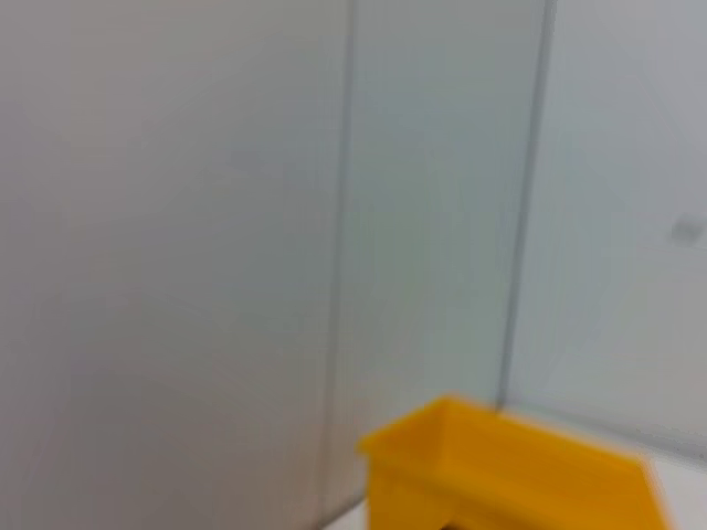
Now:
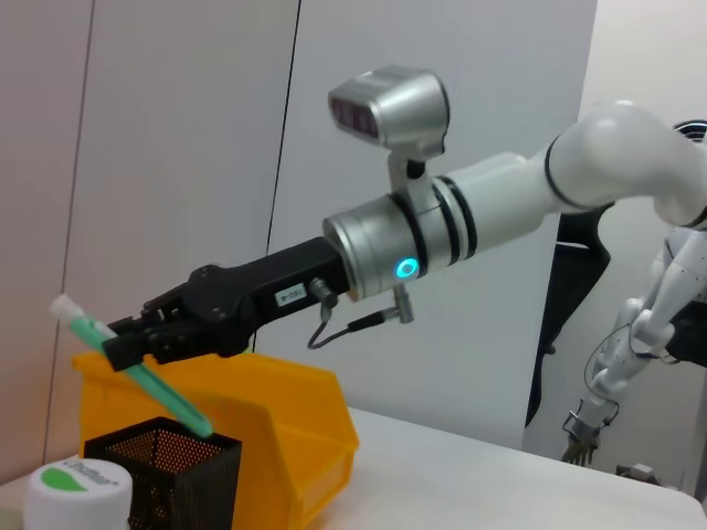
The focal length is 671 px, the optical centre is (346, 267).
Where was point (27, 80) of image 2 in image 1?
[282, 179]
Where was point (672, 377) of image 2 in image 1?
out of view
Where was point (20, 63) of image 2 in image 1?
[275, 165]
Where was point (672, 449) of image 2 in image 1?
out of view
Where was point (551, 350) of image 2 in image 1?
out of view
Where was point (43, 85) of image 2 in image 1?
[297, 179]
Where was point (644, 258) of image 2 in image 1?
out of view
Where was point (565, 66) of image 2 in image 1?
out of view
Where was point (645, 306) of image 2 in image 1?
out of view
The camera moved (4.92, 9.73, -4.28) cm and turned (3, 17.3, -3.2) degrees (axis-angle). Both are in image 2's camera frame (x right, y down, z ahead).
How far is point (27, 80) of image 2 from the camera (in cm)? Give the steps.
Match in image 1: (282, 179)
Lens distortion: small
With the camera's turn undone = (282, 179) rotated by (-3, -17.3, 3.2) degrees = (70, 200)
Parallax in y = 200 - 80 = 120 px
Pixels from centre = 200 - 267 = -67 px
Depth = (focal length × move down - pixels from centre × move ahead) / parallax = (671 × 9.73 - (-67) × (-4.28)) / 120 = (6528.83 - 286.76) / 120 = 6242.07 / 120 = 52.0 cm
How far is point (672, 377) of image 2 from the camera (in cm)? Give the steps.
Match in image 1: out of view, so can't triangulate
Depth ≈ 236.3 cm
